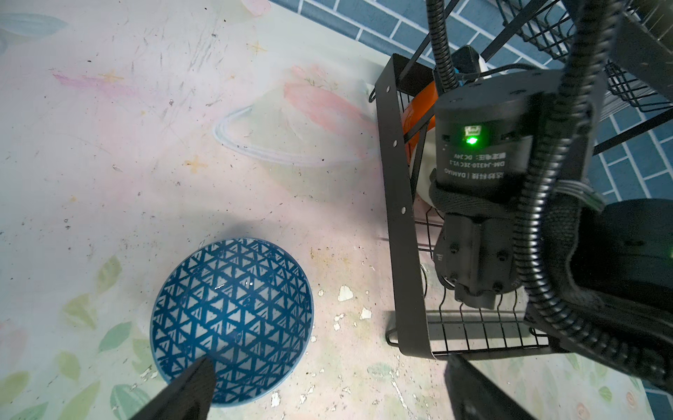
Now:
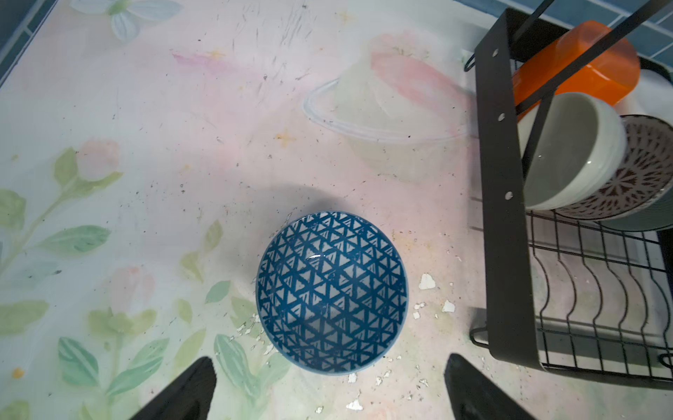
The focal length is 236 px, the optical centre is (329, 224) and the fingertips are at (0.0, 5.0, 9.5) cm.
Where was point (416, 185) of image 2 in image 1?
[331, 204]
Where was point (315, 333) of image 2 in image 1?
[227, 363]
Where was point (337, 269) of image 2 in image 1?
[251, 294]
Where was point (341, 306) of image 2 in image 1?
[256, 330]
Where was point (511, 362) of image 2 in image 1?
[418, 356]
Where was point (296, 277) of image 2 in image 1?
[206, 307]
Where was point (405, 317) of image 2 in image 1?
[310, 333]
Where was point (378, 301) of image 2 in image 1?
[291, 320]
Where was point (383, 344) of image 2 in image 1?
[289, 363]
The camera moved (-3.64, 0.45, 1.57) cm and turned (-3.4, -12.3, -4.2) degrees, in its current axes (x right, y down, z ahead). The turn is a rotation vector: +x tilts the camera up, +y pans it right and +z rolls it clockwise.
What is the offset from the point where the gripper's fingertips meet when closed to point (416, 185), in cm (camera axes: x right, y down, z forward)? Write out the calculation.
Match in image 1: (331, 204)
Lens distortion: small
Corrected for the turn = (331, 204) rotated by (3.4, 12.3, 4.2) degrees = (385, 191)
Parallax in x = 385 − 416 = -31 px
Pixels from centre = 385 − 329 = 56 px
Depth = (focal length × move right − pixels from centre × move ahead) / parallax = (236 × (-3.64) − 56 × 1.57) / (-31) = (-859.04 − 87.92) / (-31) = -946.96 / (-31) = 30.5 cm
Right of the camera ≈ 11.4 cm
Down from the camera ≈ -4.8 cm
From the fingertips = (right, down, depth) − fingertips = (11.4, -4.8, 30.5) − (0.0, 5.0, 9.5) = (11.4, -9.8, 21.0) cm
Between the fingers? no
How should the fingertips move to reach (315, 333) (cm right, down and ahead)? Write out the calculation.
Match in image 1: (227, 363)
Lens distortion: small
Corrected for the turn = (227, 363) rotated by (3.4, 12.3, 4.2) degrees = (277, 331)
Parallax in x = 277 − 315 = -38 px
Pixels from centre = 277 − 329 = -52 px
Depth = (focal length × move right − pixels from centre × move ahead) / parallax = (236 × (-3.64) − (-52) × 1.57) / (-38) = (-859.04 − (-81.64)) / (-38) = -777.4 / (-38) = 20.5 cm
Right of the camera ≈ -1.1 cm
Down from the camera ≈ 8.8 cm
From the fingertips = (right, down, depth) − fingertips = (-1.1, 8.8, 20.5) − (0.0, 5.0, 9.5) = (-1.1, 3.8, 11.0) cm
Between the fingers? no
